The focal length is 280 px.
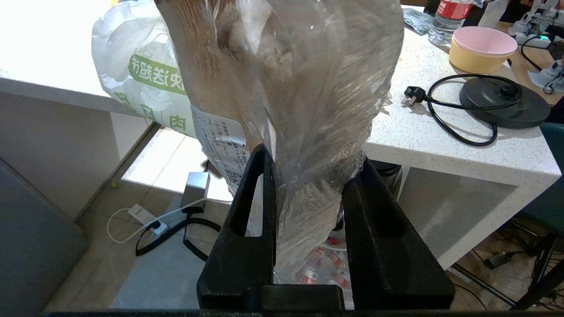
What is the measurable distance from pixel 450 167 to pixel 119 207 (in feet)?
4.393

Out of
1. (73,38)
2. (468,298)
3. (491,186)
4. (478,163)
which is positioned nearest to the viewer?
(478,163)

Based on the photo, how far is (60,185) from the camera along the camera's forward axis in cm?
107.0

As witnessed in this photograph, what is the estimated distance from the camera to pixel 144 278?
1093 mm

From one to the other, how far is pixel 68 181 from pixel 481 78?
53.62 inches

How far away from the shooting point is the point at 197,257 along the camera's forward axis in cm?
114.7

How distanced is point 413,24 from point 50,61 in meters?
0.838

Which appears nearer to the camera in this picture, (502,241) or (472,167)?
(472,167)

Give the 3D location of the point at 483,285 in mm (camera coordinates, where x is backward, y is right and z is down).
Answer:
(-1026, 738, 466)

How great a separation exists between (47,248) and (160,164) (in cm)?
59.0

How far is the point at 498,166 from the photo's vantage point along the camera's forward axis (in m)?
0.422

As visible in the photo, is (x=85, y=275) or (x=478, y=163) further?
(x=85, y=275)

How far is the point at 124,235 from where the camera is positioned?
3.963 ft

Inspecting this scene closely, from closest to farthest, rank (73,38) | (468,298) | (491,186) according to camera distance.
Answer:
(491,186)
(73,38)
(468,298)

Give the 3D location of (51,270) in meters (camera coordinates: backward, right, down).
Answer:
(-1.018, -0.833, 0.405)

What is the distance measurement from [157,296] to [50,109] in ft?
2.521

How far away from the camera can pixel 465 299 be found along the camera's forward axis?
1070 millimetres

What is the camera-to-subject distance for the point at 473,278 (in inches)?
41.16

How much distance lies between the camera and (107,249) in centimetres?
116.6

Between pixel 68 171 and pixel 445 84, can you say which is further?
pixel 68 171

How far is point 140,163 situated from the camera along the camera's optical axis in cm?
146.3

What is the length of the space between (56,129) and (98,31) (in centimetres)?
81.3

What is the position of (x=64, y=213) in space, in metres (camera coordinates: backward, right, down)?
(-1.043, -0.807, 0.206)
